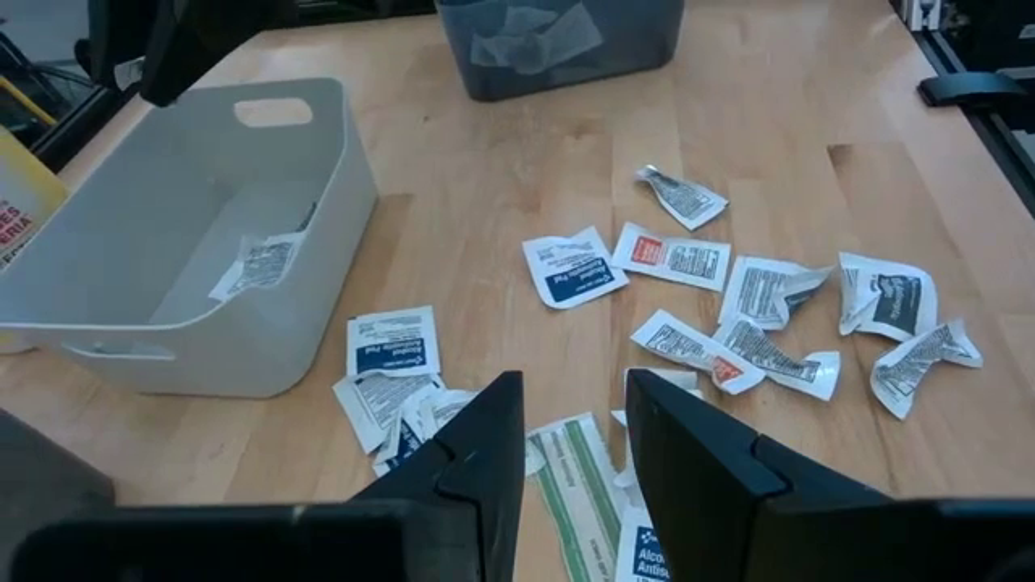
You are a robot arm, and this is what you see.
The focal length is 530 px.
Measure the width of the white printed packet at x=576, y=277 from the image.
4.8 centimetres

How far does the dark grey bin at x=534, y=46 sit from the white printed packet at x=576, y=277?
20.6 centimetres

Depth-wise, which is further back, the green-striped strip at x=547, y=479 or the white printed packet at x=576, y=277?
the white printed packet

